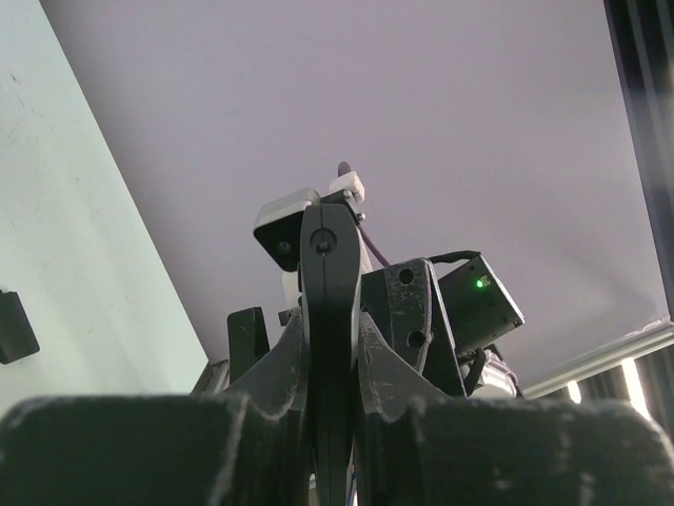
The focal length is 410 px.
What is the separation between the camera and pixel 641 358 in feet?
9.02

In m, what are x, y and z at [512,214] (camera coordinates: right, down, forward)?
(0.344, -0.084, 0.821)

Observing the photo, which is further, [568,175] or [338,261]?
[568,175]

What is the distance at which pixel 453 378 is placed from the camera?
203 millimetres

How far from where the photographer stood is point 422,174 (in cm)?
78.9

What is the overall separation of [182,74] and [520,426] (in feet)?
2.66

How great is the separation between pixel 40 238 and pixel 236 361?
317mm

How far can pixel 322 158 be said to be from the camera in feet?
2.51

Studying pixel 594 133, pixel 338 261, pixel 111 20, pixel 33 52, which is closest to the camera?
pixel 338 261

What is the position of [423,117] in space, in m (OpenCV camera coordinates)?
(0.156, -0.261, 0.771)

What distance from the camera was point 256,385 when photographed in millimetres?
86

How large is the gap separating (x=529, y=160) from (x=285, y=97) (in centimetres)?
48.5

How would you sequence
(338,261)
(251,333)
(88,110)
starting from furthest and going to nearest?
(88,110) > (251,333) > (338,261)

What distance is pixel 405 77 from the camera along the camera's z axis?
2.479 ft

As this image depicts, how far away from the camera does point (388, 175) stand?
30.80 inches

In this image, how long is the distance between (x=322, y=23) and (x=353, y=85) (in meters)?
0.12

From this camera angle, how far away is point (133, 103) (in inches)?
28.14

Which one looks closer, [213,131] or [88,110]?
[88,110]

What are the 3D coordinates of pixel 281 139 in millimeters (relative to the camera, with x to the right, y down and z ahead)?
(-108, -213, 751)

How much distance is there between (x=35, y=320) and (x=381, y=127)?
0.61 meters

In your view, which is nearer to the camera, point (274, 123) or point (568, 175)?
point (274, 123)

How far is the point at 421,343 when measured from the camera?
0.19 metres

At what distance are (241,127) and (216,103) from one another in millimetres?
58
